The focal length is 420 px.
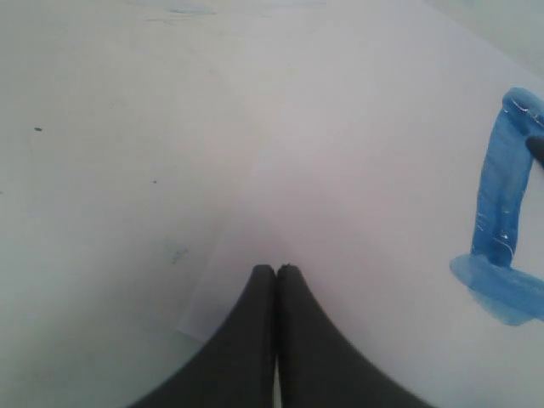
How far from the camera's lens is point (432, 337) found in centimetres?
14.8

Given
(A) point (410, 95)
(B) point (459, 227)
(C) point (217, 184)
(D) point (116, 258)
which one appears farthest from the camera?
(A) point (410, 95)

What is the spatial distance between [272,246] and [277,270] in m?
0.015

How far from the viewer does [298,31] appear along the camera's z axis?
19.1 centimetres

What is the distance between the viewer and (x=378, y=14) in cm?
21.6

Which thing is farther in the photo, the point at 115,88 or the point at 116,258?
the point at 115,88

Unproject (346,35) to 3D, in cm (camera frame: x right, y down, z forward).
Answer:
(3.6, -7.2, 20.1)

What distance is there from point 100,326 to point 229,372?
60 mm

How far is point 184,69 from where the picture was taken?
0.160 meters

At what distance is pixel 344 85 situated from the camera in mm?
186

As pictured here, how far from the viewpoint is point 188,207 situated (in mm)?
137

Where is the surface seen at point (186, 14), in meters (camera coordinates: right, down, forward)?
(-0.034, -0.070, 0.172)

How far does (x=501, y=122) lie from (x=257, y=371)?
0.199 meters

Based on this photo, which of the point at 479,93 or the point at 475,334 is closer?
the point at 475,334

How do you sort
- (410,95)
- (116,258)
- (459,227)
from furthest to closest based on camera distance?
(410,95) → (459,227) → (116,258)

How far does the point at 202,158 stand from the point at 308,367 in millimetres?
91

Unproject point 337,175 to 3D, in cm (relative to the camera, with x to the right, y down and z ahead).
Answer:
(2.6, -0.4, 16.4)

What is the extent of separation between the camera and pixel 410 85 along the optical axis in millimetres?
202

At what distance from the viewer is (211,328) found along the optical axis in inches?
4.84

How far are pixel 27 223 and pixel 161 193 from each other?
0.124 feet

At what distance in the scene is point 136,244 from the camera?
12.6 cm

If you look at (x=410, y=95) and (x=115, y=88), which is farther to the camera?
(x=410, y=95)

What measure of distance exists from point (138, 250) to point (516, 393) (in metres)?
0.141
